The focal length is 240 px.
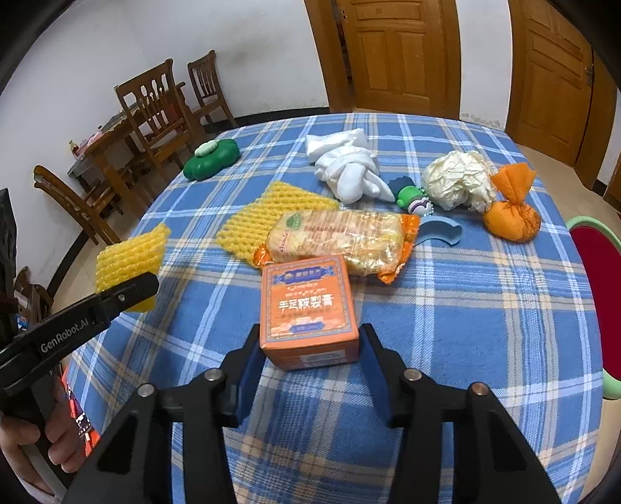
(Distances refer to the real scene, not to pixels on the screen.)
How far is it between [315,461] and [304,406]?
1.41 inches

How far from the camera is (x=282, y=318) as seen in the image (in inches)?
4.27

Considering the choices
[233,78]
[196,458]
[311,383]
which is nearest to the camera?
[196,458]

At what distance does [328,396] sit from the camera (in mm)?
123

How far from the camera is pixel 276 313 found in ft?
0.362

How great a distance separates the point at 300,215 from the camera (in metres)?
0.163

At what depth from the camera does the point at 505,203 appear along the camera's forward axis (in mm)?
139

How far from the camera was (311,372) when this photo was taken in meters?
0.133

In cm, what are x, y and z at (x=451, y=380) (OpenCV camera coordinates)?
(8.1, 6.4, 11.0)

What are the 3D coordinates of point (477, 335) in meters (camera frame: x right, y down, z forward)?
(0.104, 0.041, 0.119)

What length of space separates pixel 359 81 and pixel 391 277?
2121mm

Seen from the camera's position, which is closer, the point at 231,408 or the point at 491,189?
the point at 231,408

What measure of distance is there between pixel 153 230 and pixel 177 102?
1.499 m

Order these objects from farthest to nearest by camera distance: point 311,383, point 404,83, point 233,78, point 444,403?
point 233,78
point 404,83
point 311,383
point 444,403

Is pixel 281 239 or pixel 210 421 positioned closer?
pixel 210 421

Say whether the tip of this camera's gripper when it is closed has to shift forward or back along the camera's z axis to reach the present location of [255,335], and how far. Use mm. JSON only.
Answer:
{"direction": "back", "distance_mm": 22}

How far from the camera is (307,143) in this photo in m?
0.251

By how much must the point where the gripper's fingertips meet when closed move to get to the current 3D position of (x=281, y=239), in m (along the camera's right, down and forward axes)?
(-0.021, -0.057, 0.026)

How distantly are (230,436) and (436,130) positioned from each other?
0.422m

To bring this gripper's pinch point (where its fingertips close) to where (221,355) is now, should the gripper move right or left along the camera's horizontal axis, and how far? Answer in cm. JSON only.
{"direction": "left", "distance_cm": 6.4}

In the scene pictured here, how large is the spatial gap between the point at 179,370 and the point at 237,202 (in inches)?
7.25

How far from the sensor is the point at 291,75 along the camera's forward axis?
1.404 metres

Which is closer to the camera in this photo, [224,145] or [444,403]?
[444,403]

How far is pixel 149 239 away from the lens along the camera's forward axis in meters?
0.162

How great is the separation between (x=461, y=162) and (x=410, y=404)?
0.571 ft

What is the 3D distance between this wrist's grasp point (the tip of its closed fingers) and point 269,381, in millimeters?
42

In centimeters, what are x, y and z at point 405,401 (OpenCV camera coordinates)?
(3.2, 4.4, 6.7)
